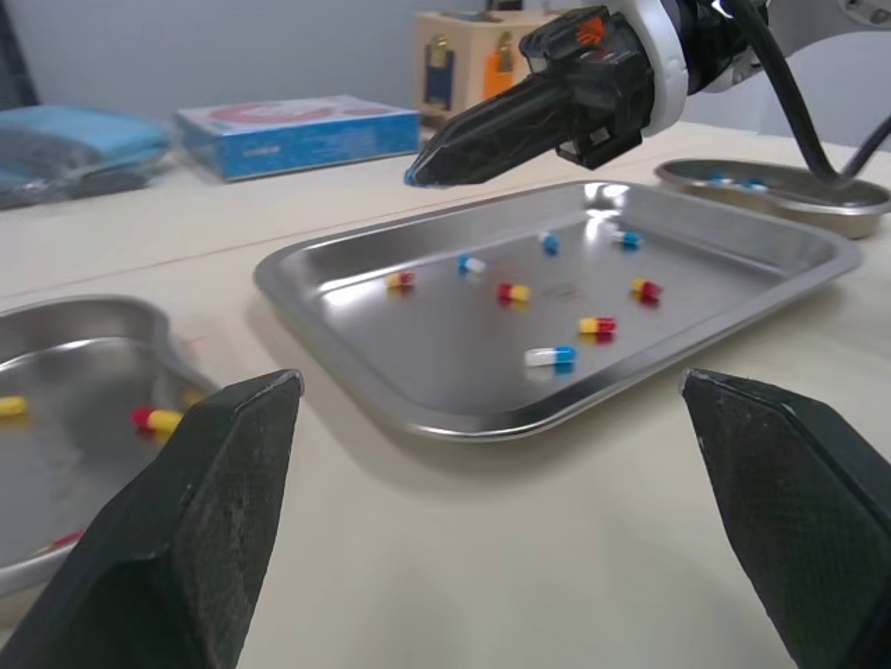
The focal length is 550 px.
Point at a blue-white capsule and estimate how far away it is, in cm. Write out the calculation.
Position in the image: (561, 354)
Edges: (525, 359), (575, 354)
Apparent span = √((575 - 525)² + (359 - 354)²) = 50 px
Physical span ≈ 2.3 cm
Distance = focal length × physical span / apparent span = 550 × 2.3 / 50 = 25.3 cm
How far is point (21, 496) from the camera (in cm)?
18.6
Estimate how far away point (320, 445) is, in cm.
20.5
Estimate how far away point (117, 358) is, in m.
0.257
